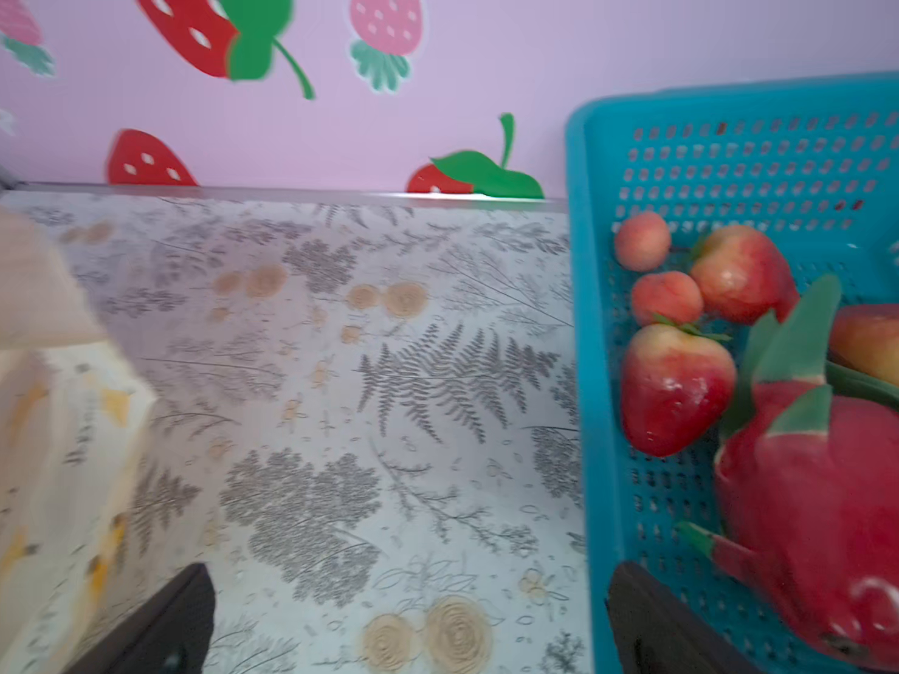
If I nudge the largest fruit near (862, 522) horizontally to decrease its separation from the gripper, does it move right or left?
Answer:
left
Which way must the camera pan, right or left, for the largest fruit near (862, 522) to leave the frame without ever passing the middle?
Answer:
left
